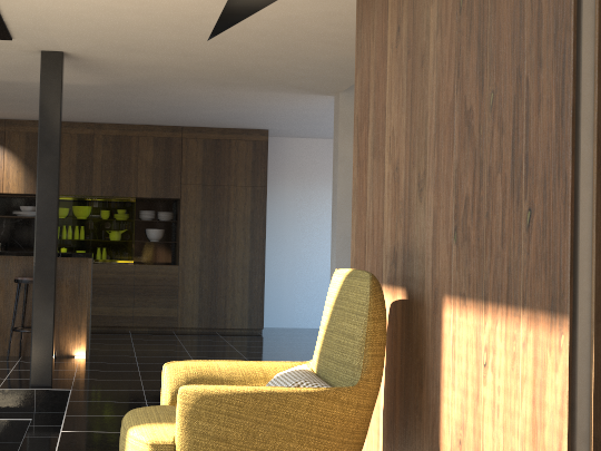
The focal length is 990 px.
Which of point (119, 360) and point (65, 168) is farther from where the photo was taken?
point (65, 168)

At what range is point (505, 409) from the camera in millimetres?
3069

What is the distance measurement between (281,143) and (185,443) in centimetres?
1066

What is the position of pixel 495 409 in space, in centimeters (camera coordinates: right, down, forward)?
(60, 57, 314)

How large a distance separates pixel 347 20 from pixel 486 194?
11.8ft

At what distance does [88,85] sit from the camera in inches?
376

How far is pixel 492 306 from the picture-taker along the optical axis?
319cm

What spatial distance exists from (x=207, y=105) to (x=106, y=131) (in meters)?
2.37

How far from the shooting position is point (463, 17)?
3509mm

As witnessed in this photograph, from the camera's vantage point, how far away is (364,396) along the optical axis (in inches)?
146

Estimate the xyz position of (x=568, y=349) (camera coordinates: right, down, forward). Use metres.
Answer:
(0.70, 0.33, 2.68)

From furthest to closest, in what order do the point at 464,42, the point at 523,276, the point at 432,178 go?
the point at 432,178
the point at 464,42
the point at 523,276

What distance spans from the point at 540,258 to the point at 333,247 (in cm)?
706

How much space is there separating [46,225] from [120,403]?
1625 mm

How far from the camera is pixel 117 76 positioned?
8989mm

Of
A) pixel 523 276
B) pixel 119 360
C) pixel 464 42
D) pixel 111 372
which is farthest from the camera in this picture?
pixel 119 360

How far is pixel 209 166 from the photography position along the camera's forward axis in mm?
12930

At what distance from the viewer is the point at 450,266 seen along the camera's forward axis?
11.7 ft

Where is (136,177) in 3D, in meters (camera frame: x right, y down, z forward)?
(-2.14, -0.62, 12.74)

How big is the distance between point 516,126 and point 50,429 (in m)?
4.95

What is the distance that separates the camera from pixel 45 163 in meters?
7.77

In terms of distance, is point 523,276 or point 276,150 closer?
point 523,276

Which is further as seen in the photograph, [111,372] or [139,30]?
[111,372]
